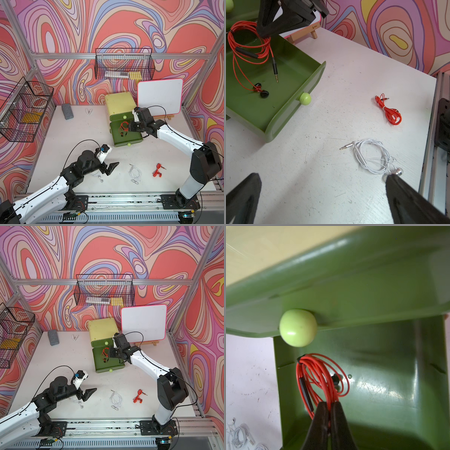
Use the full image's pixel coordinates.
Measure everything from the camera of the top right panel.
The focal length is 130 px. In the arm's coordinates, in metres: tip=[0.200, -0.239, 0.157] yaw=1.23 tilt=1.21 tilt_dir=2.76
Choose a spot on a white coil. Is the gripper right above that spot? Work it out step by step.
White coil: at (372, 157)
Spot straight below the gripper: (316, 207)
Error right in the picture ≈ 0.116 m
Error up in the picture ≈ 0.083 m
Picture right, in the arm's axes = (cos(yaw), sin(yaw)) = (cos(1.23), sin(1.23)) = (0.334, 0.942)
Picture up, in the arm's axes = (-sin(yaw), cos(yaw)) = (-0.942, 0.334)
Move = error right * picture right + error up * picture up = 0.116 * (0.334, 0.942) + 0.083 * (-0.942, 0.334) = (-0.039, 0.137) m
New position = tip + move = (0.200, -0.239) + (-0.039, 0.137) = (0.161, -0.102) m
Distance to move = sqrt((-0.039)^2 + 0.137^2) = 0.142 m
Lined up (within 0.02 m)? 0.142 >= 0.02, so no
